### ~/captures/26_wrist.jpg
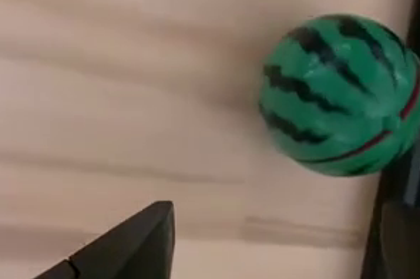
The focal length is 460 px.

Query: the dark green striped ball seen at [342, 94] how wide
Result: about 6.0 cm
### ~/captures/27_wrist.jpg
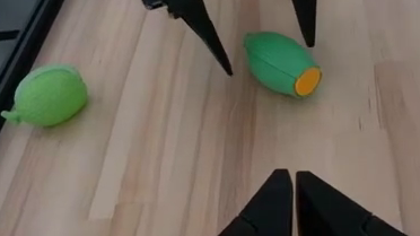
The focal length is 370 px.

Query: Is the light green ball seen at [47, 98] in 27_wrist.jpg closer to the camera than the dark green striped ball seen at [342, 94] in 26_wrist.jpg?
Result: no
